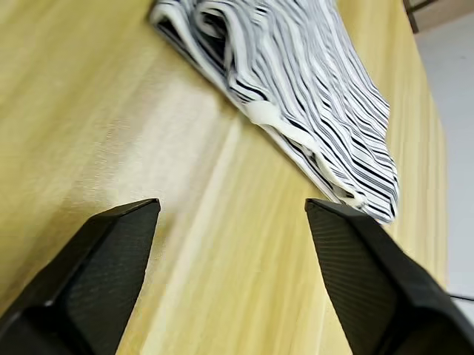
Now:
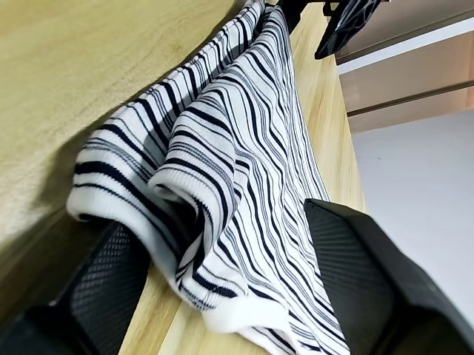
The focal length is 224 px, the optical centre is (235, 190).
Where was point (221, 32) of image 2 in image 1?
out of view
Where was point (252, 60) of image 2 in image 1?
out of view
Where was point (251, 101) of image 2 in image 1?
out of view
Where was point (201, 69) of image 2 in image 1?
out of view
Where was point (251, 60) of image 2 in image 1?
out of view
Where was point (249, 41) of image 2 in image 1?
out of view
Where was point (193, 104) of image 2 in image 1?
out of view
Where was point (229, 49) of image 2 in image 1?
out of view
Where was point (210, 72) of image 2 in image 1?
out of view
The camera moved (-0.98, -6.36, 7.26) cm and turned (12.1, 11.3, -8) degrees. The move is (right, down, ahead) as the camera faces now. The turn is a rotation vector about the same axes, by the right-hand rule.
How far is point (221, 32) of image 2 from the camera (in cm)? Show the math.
In image 1: out of view, so can't triangulate
Depth by eye: about 14.2 cm
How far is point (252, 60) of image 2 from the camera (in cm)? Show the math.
In image 1: out of view, so can't triangulate
Depth by eye: about 14.9 cm
